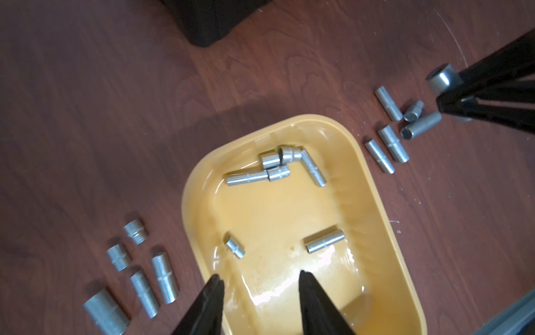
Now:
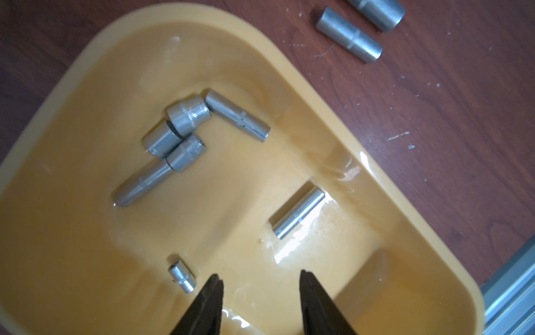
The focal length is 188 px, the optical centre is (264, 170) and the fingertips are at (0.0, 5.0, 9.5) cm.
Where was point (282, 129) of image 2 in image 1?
[333, 185]
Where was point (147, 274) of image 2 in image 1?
[217, 235]
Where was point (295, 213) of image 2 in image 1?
[324, 240]
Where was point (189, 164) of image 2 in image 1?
[277, 179]
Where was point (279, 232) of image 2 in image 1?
[310, 248]
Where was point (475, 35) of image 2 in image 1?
[442, 185]
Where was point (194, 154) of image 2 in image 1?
[282, 175]
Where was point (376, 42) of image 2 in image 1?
[392, 165]
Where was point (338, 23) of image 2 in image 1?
[376, 148]
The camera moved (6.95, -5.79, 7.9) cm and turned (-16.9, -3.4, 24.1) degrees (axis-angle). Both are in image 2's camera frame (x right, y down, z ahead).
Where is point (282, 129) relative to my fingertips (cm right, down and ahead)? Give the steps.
Same point in image 1: (333, 185)
Lens distortion: small
Corrected for the turn = (333, 185) rotated by (16.9, 3.4, -24.1) degrees = (337, 96)
Shift in x = 337 − 282 = 55 px
Pixels from centre = 337 − 264 = 73 px
Depth = (focal length × move right − pixels from centre × move ahead) ÷ shift = (188 × 6.95 − 73 × 7.9) ÷ 55 = (1306.6 − 576.7) ÷ 55 = 729.9 ÷ 55 = 13.3 cm
Right of the camera ≈ 1.3 cm
Down from the camera ≈ -2.7 cm
From the fingertips = (right, down, depth) − fingertips = (1.3, -2.7, 13.3) − (0.0, 5.0, 9.5) = (1.3, -7.7, 3.8) cm
Between the fingers? no
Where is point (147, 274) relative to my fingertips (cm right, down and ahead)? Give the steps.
Same point in image 1: (217, 235)
Lens distortion: small
Corrected for the turn = (217, 235) rotated by (16.9, 3.4, -24.1) degrees = (248, 188)
Shift in x = 248 − 147 = 101 px
Pixels from centre = 248 − 264 = -16 px
Depth = (focal length × move right − pixels from centre × move ahead) ÷ shift = (188 × 6.95 − (-16) × 7.9) ÷ 101 = (1306.6 − (-126.4)) ÷ 101 = 1433 ÷ 101 = 14.2 cm
Right of the camera ≈ -8.8 cm
Down from the camera ≈ 7.3 cm
From the fingertips = (right, down, depth) − fingertips = (-8.8, 7.3, 14.2) − (0.0, 5.0, 9.5) = (-8.8, 2.3, 4.7) cm
Between the fingers? no
